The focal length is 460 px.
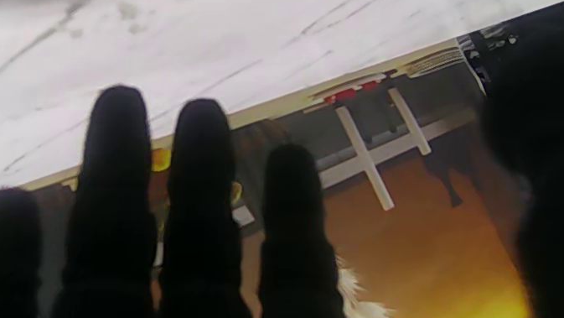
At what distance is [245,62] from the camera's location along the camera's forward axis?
0.266 m

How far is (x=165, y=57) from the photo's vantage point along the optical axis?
0.211 meters

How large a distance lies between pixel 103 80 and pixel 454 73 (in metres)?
0.869

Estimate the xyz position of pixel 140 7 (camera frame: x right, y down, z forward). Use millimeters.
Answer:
(-51, -55, 158)

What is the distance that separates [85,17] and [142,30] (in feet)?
0.099

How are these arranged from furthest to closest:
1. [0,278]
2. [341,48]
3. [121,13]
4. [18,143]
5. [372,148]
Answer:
[372,148], [341,48], [18,143], [121,13], [0,278]

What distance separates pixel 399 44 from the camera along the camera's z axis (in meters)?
0.408

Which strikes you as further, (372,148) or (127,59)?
(372,148)

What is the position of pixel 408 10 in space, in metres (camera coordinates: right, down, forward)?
(0.080, -0.097, 0.311)

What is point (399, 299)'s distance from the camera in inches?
29.55

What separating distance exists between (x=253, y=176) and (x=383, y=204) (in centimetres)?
23.3

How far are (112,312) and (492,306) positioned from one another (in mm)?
858

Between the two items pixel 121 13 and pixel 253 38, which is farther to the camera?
pixel 253 38

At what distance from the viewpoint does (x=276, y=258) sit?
122mm

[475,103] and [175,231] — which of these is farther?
[475,103]

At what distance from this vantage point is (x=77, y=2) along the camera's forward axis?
0.137 metres

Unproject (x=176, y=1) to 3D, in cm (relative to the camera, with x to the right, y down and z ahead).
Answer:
(-4.0, -5.9, 16.6)

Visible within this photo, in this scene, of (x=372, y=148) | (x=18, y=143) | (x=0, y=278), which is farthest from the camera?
(x=372, y=148)

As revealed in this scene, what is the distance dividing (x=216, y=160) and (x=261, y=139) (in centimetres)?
59.4

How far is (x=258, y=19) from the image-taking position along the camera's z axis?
0.216m

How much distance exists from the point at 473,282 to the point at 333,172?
30.4 centimetres

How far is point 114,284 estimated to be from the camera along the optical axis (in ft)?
0.320

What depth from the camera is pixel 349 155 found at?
30.88 inches
